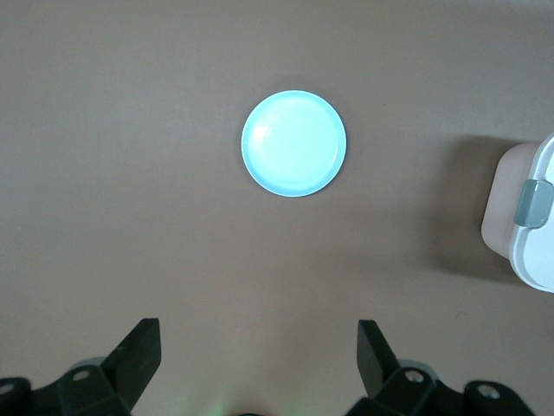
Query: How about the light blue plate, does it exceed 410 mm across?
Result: no
